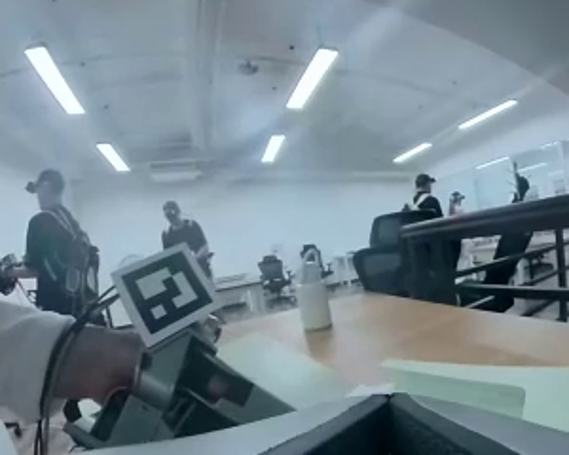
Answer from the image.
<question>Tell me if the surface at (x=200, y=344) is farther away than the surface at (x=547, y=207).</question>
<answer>no</answer>
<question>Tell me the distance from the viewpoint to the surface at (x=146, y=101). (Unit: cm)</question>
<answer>approximately 414.9 centimeters</answer>
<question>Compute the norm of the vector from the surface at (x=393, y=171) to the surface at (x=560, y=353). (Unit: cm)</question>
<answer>approximately 562.2 centimeters</answer>
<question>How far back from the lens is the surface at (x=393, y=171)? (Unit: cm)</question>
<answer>approximately 544.2 centimeters</answer>
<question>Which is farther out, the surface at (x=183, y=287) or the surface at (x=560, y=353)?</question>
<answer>the surface at (x=560, y=353)</answer>
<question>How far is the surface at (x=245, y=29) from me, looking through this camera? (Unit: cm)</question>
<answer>approximately 302.7 centimeters</answer>
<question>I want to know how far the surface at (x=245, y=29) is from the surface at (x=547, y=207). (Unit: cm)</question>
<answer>approximately 350.4 centimeters</answer>
